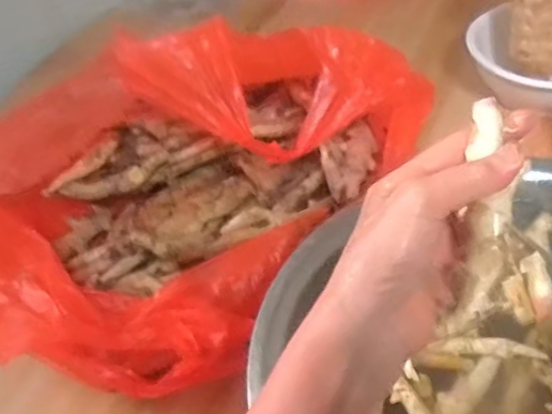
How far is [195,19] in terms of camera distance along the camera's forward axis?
3.159ft

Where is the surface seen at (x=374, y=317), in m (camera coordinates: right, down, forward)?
(0.049, 0.055, 0.302)

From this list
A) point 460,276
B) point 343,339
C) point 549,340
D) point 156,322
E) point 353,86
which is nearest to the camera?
point 343,339

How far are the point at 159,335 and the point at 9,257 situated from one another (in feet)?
0.437

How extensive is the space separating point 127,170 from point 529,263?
365 millimetres

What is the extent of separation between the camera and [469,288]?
1.069ft

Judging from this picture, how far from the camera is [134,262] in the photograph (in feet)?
1.899

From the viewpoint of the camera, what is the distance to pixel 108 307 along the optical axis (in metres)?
0.464

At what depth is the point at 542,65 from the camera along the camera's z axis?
726mm

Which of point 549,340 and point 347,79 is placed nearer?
point 549,340

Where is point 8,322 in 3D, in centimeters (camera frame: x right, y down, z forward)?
(-18.3, 8.1, 43.0)

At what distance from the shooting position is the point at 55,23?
106.5 cm

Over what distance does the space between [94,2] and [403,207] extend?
94.8 cm

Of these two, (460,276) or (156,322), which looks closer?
(460,276)

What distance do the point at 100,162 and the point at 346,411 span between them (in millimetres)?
372

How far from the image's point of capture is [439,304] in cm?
32.2

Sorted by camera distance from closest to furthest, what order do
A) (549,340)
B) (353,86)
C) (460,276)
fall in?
(460,276) → (549,340) → (353,86)

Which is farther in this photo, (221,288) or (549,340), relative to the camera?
(221,288)

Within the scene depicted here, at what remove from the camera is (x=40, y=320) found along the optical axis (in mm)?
432

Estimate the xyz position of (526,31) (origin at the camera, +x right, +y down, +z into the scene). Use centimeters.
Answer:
(28.0, -19.1, 71.0)

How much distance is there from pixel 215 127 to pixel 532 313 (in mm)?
281

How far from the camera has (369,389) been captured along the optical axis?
299 millimetres

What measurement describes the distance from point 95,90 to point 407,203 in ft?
1.283
